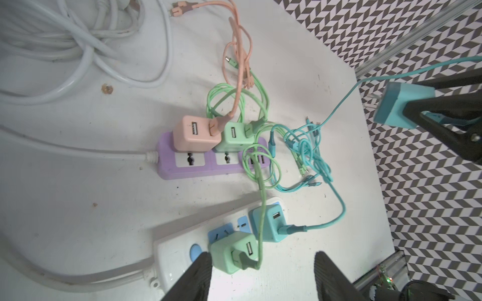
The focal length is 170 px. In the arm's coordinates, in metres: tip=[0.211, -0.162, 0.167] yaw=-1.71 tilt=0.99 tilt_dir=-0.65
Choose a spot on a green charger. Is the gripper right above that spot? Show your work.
Green charger: at (237, 135)
Where the gripper would land: (191, 246)
Gap right in the picture ≈ 0.025 m
Gap up in the picture ≈ 0.118 m
Picture right, in the arm's axes = (cos(yaw), sin(yaw)) = (cos(-1.71), sin(-1.71)) = (-0.139, -0.990)
Picture up, in the arm's axes = (-sin(yaw), cos(yaw)) = (0.990, -0.139)
Move = gap right · picture right + gap up · picture up = 0.025 · (-0.139, -0.990) + 0.118 · (0.990, -0.139) = (0.113, -0.041) m
Target = tip + move = (0.211, -0.162) + (0.113, -0.041) = (0.324, -0.203) m
Distance to move = √(0.113² + (-0.041)²) = 0.120 m
Lined up (within 0.02 m)? 0.120 ≥ 0.02, so no
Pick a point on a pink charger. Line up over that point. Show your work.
Pink charger: at (193, 135)
Where the gripper would land: (191, 246)
Gap right in the picture ≈ -0.026 m
Gap up in the picture ≈ 0.100 m
Picture right, in the arm's axes = (cos(yaw), sin(yaw)) = (cos(-1.71), sin(-1.71)) = (-0.139, -0.990)
Picture up, in the arm's axes = (-sin(yaw), cos(yaw)) = (0.990, -0.139)
Move = gap right · picture right + gap up · picture up = -0.026 · (-0.139, -0.990) + 0.100 · (0.990, -0.139) = (0.103, 0.012) m
Target = tip + move = (0.211, -0.162) + (0.103, 0.012) = (0.314, -0.150) m
Distance to move = √(0.103² + 0.012²) = 0.104 m
Lined up before the move (within 0.02 m)? 0.104 ≥ 0.02, so no
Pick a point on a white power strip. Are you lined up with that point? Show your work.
White power strip: at (172, 250)
Where the gripper would land: (191, 246)
Gap right in the picture ≈ -0.020 m
Gap up in the picture ≈ -0.003 m
Picture right, in the arm's axes = (cos(yaw), sin(yaw)) = (cos(-1.71), sin(-1.71)) = (-0.139, -0.990)
Picture up, in the arm's axes = (-sin(yaw), cos(yaw)) = (0.990, -0.139)
Move = gap right · picture right + gap up · picture up = -0.020 · (-0.139, -0.990) + (-0.003) · (0.990, -0.139) = (0.000, 0.020) m
Target = tip + move = (0.211, -0.162) + (0.000, 0.020) = (0.211, -0.142) m
Distance to move = √(0.000² + 0.020²) = 0.02000 m
Lined up (within 0.02 m)? 0.02000 ≥ 0.02, so no
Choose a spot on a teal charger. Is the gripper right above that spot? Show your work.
Teal charger: at (268, 221)
Where the gripper would land: (191, 246)
Gap right in the picture ≈ 0.077 m
Gap up in the picture ≈ 0.026 m
Picture right, in the arm's axes = (cos(yaw), sin(yaw)) = (cos(-1.71), sin(-1.71)) = (-0.139, -0.990)
Picture up, in the arm's axes = (-sin(yaw), cos(yaw)) = (0.990, -0.139)
Move = gap right · picture right + gap up · picture up = 0.077 · (-0.139, -0.990) + 0.026 · (0.990, -0.139) = (0.015, -0.080) m
Target = tip + move = (0.211, -0.162) + (0.015, -0.080) = (0.226, -0.242) m
Distance to move = √(0.015² + (-0.080)²) = 0.081 m
Lined up (within 0.02 m)? 0.081 ≥ 0.02, so no
